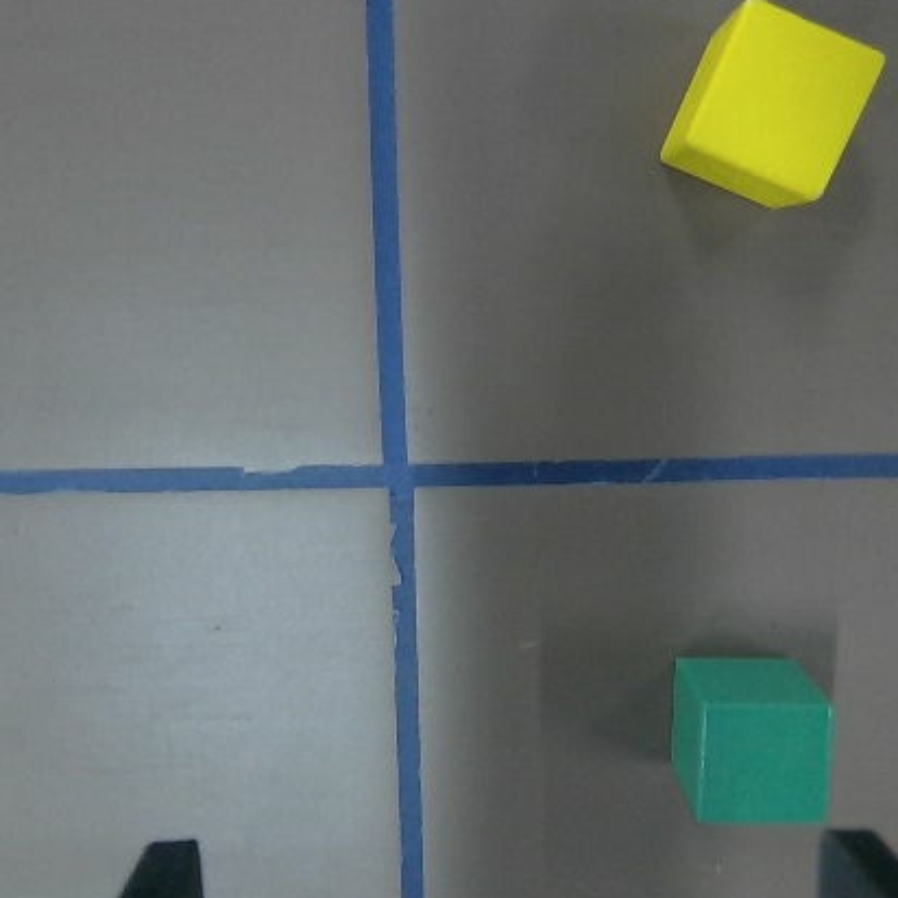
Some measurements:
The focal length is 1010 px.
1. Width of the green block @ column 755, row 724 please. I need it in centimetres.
Maybe 6.3 cm.
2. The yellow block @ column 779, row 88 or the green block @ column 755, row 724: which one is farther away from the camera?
Looks like the green block.
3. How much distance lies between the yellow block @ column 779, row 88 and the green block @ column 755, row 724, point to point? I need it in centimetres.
Just about 22.4 cm.
